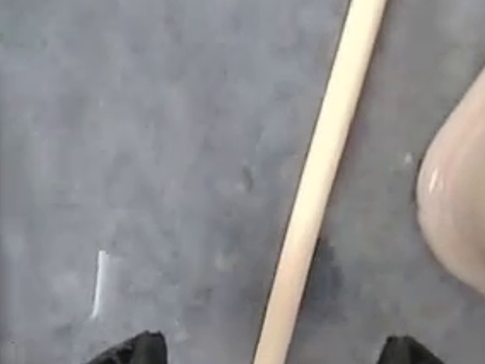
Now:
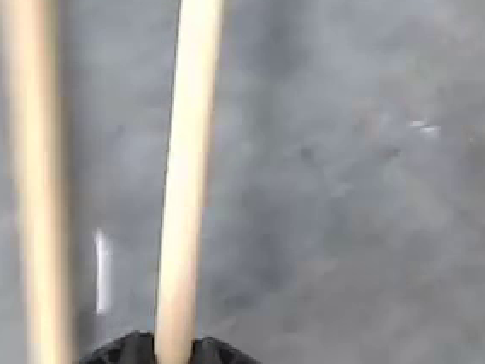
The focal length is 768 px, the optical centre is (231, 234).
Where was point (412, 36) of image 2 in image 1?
[302, 46]
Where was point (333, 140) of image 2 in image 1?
[234, 144]
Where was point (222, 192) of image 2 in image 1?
[131, 194]
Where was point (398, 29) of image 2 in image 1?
[289, 40]
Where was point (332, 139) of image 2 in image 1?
[232, 142]
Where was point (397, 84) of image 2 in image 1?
[290, 91]
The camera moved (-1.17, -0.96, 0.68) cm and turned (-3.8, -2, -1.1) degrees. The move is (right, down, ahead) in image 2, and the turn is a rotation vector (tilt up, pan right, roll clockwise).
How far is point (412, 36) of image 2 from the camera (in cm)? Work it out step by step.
Match in image 1: (302, 46)
Lens distortion: small
Without the rotation = (302, 46) rotated by (3.8, 2, 1.1) degrees = (335, -8)
Parallax in x = 335 − 412 = -77 px
Pixels from centre = 335 − 231 = 104 px
Depth = (focal length × move right − pixels from centre × move ahead) / parallax = (768 × (-1.17) − 104 × 0.68) / (-77) = (-898.56 − 70.72) / (-77) = -969.28 / (-77) = 12.6 cm
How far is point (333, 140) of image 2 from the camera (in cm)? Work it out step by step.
Match in image 1: (234, 144)
Lens distortion: small
Without the rotation = (234, 144) rotated by (3.8, 2, 1.1) degrees = (263, 92)
Parallax in x = 263 − 333 = -70 px
Pixels from centre = 263 − 231 = 32 px
Depth = (focal length × move right − pixels from centre × move ahead) / parallax = (768 × (-1.17) − 32 × 0.68) / (-70) = (-898.56 − 21.76) / (-70) = -920.32 / (-70) = 13.1 cm
